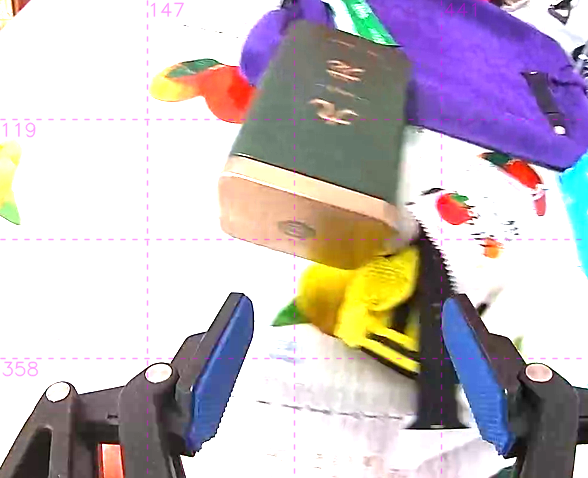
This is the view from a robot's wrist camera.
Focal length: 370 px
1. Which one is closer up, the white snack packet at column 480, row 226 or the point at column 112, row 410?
point at column 112, row 410
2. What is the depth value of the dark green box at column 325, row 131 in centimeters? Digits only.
15.8
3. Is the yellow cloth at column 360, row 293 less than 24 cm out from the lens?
yes
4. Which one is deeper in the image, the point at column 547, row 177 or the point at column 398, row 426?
point at column 547, row 177
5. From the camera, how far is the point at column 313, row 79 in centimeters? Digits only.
17.0
